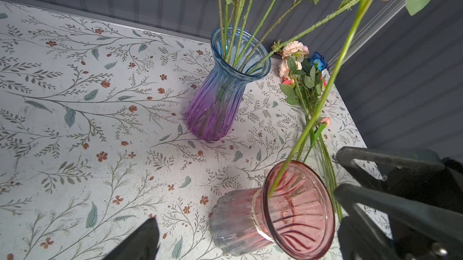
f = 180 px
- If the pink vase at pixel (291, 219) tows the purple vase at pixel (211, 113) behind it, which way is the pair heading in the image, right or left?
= right
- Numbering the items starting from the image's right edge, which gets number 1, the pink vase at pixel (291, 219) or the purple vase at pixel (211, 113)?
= the pink vase
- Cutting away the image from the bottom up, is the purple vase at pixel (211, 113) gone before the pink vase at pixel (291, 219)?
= no
